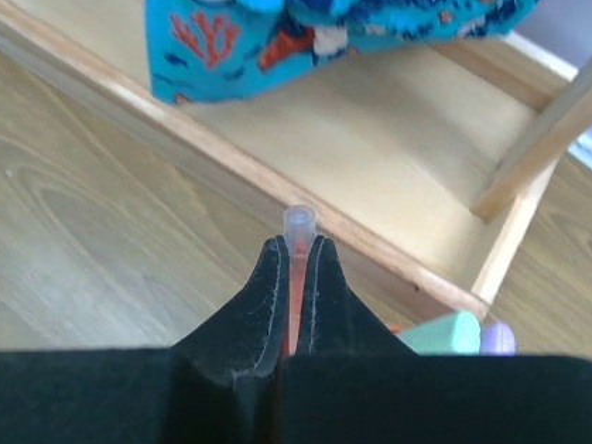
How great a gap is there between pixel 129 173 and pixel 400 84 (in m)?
0.228

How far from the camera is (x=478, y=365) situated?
0.112 feet

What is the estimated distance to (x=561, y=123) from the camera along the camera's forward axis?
301 millimetres

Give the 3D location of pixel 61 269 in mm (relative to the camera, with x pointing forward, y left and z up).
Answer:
(372, 153, -30)

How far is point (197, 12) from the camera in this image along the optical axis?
29.2 cm

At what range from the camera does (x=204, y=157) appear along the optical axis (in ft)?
1.202

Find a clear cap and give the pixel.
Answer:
(298, 222)

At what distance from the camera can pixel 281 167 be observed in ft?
1.361

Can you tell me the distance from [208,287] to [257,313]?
0.948ft

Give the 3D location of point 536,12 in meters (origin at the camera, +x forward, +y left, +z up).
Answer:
(0.420, -0.192, 0.167)

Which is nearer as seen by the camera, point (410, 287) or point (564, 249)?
point (410, 287)

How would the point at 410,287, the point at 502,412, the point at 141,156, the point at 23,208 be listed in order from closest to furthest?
the point at 502,412 < the point at 410,287 < the point at 23,208 < the point at 141,156

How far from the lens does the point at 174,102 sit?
36.7 centimetres

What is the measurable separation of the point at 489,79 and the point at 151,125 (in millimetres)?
284

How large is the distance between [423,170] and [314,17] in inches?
7.09

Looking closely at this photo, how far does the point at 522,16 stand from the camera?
0.324 m

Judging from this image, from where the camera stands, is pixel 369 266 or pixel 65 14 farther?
pixel 65 14

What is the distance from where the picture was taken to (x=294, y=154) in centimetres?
42.0
